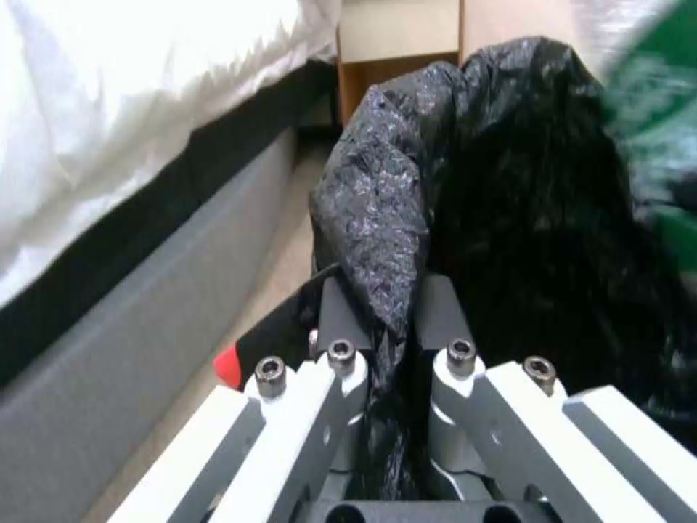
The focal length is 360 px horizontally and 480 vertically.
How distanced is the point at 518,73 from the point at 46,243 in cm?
43.7

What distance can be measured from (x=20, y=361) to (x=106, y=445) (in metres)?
0.154

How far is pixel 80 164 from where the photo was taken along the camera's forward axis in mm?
392

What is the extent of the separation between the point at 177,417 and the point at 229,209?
0.309 metres

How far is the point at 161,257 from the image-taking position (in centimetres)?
56.6

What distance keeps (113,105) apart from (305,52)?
25.47 inches

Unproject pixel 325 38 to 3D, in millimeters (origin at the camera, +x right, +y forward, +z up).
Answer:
(-71, 1045, 503)

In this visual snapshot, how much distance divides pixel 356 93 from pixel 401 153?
120.9 cm

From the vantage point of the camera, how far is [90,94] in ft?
1.280

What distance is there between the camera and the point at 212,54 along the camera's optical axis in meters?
0.575

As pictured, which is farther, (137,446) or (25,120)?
(137,446)

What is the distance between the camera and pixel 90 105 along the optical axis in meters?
0.391

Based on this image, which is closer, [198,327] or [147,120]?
[147,120]

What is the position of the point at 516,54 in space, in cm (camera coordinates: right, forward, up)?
(8.1, 17.2, 7.7)

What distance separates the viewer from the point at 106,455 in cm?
49.3

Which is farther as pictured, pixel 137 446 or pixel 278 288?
pixel 278 288

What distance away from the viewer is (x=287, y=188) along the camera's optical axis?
3.948ft

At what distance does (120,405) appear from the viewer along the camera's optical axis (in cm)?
50.4

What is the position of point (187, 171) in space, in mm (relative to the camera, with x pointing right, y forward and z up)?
(-284, 621, 124)

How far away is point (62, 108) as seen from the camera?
363 mm

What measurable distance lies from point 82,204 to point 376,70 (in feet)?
3.515

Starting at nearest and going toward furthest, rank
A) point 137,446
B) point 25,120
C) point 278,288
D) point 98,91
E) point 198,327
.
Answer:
1. point 25,120
2. point 98,91
3. point 137,446
4. point 198,327
5. point 278,288

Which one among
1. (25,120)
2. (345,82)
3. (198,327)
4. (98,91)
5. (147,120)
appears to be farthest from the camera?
(345,82)
